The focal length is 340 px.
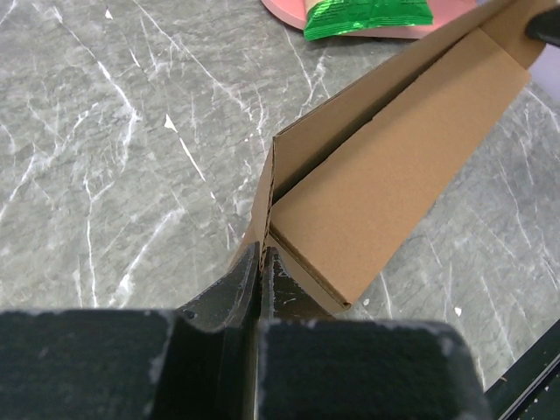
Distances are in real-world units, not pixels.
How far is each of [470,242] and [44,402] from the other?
457 mm

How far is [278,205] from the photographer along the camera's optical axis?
18.2 centimetres

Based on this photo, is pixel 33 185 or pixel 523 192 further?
pixel 523 192

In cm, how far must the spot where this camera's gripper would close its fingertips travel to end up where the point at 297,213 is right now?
4.0

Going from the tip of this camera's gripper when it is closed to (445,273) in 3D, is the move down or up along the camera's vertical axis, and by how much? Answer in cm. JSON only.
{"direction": "down", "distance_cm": 5.2}

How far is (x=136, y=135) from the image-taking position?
0.382 m

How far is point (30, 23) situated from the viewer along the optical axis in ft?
1.375

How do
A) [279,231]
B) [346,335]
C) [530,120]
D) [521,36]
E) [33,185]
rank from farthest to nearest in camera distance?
[530,120]
[33,185]
[521,36]
[279,231]
[346,335]

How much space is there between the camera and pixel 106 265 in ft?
1.037

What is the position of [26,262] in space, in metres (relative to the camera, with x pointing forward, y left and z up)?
(0.303, 0.226, -0.045)

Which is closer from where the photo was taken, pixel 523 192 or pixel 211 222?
pixel 211 222

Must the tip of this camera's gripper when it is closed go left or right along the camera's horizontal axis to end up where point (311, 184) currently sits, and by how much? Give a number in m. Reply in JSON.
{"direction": "right", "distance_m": 0.024}

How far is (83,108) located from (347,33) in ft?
1.236

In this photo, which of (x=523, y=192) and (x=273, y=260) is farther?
(x=523, y=192)

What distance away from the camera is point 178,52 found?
44.7 centimetres

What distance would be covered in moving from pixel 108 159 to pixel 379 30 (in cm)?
42.7

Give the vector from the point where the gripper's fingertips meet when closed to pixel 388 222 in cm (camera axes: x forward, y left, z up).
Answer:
(3.6, -6.6, 1.2)

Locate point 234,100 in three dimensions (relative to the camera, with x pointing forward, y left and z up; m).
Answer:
(0.432, 0.055, 0.141)

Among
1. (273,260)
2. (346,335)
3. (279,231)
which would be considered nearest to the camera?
(346,335)

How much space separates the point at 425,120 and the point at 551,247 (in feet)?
1.151

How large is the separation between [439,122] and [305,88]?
0.277 metres

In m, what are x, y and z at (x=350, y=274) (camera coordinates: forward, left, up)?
(0.176, -0.037, -0.032)

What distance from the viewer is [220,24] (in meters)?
0.486

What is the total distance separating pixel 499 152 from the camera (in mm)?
491

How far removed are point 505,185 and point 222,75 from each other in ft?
1.342

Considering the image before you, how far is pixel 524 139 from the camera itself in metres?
0.515

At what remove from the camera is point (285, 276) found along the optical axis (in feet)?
0.344
